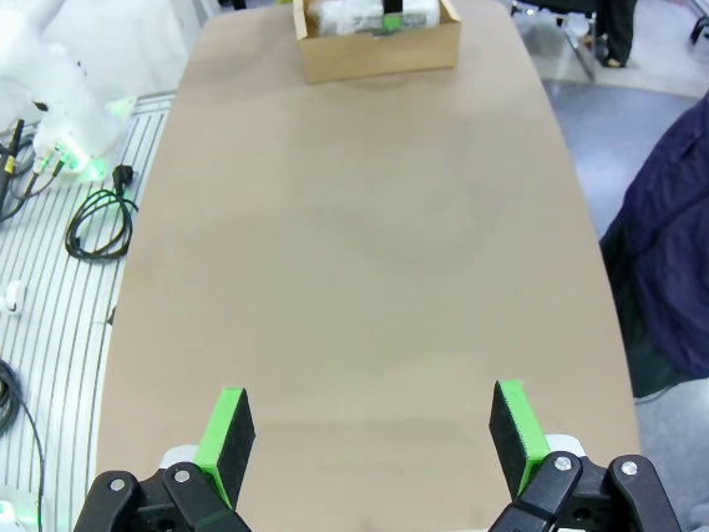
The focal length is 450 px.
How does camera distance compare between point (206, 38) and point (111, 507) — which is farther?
point (206, 38)

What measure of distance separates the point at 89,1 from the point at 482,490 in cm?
209.7

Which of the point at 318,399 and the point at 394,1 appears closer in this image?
the point at 318,399

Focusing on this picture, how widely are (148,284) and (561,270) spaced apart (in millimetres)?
495

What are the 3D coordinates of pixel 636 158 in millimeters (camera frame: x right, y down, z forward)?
(1237, -474, 1695)

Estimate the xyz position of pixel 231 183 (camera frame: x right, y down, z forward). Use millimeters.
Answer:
(-164, -109, 584)

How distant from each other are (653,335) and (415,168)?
0.44m

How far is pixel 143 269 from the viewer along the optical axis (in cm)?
53.3

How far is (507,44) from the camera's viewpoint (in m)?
0.70

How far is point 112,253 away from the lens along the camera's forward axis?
0.69m

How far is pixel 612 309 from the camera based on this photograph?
462 mm

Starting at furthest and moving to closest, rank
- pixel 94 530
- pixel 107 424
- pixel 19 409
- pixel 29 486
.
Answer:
pixel 19 409 → pixel 29 486 → pixel 107 424 → pixel 94 530

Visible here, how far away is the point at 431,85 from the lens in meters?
0.65

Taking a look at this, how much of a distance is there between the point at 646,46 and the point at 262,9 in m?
2.48

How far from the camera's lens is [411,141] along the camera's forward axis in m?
0.60

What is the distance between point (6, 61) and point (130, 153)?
0.33 m

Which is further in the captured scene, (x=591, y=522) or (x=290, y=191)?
(x=290, y=191)

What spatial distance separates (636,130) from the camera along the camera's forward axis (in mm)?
1777

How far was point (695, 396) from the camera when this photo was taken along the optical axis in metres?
1.20

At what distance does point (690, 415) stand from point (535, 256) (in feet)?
4.11

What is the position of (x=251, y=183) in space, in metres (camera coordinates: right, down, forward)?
(-0.136, -0.108, 0.582)

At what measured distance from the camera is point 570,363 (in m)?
0.44

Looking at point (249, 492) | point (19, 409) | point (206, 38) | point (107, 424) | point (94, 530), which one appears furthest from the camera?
point (206, 38)
